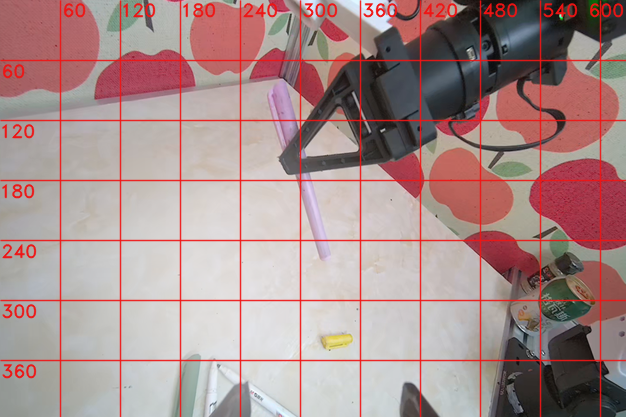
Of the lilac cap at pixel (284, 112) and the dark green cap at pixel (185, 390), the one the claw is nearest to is the lilac cap.
